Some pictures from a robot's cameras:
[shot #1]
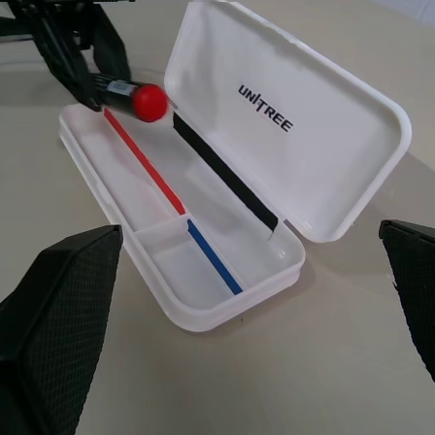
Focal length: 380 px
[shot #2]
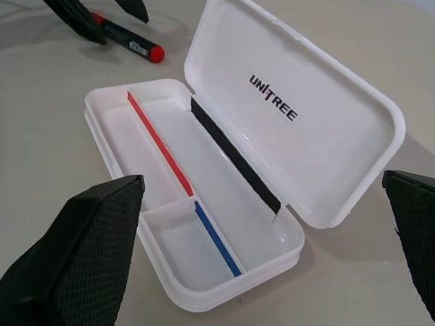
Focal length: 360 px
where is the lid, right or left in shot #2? Right.
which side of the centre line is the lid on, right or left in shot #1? Right.
